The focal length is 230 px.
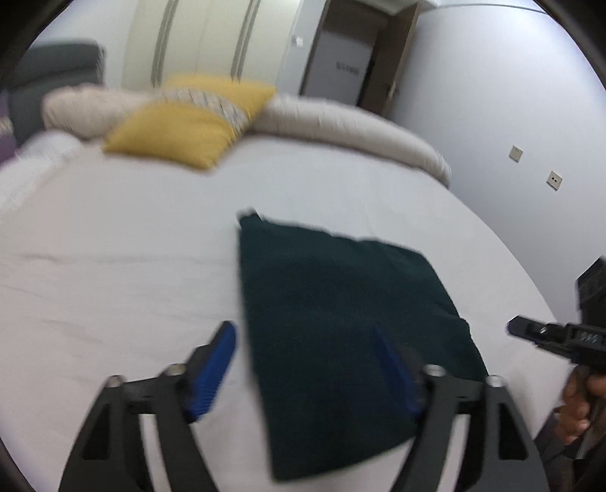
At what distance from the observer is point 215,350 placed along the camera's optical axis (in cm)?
8.5

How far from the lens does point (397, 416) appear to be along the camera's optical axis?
0.140 metres

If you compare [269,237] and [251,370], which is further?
[269,237]

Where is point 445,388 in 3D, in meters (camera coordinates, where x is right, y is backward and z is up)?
(0.049, -0.059, -0.045)

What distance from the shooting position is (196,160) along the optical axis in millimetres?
422

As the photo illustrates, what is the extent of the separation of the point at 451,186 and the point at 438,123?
533 millimetres

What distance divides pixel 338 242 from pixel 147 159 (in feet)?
1.678

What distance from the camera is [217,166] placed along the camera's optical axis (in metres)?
0.459

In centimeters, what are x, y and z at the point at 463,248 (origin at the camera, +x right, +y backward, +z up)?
(35.4, -41.7, 2.3)

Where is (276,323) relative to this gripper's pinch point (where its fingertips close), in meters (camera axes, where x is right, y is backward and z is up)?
(-0.021, -0.052, -0.018)

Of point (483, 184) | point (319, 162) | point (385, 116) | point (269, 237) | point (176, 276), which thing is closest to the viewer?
point (176, 276)

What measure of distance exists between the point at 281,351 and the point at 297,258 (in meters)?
0.100

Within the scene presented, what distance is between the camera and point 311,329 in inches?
7.19

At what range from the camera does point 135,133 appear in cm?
40.9

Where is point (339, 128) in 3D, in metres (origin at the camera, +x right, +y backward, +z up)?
(0.128, -0.695, 0.448)

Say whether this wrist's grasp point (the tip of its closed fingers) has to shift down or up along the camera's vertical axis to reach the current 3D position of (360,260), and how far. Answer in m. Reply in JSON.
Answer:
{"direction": "up", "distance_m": 0.033}

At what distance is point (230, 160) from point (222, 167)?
5.1 cm

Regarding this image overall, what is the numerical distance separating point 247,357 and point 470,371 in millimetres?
222

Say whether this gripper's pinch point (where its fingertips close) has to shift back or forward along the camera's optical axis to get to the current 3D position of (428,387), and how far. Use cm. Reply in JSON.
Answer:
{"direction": "back", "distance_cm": 6.5}

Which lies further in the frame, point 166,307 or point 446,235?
point 446,235

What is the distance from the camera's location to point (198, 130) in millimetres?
432

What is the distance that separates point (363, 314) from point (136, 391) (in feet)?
0.614

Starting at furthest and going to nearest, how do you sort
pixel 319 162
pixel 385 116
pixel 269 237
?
1. pixel 385 116
2. pixel 319 162
3. pixel 269 237

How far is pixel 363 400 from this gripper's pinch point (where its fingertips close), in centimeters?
8.7

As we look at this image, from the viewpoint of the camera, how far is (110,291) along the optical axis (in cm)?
18.3

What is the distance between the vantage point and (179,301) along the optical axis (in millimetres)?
203
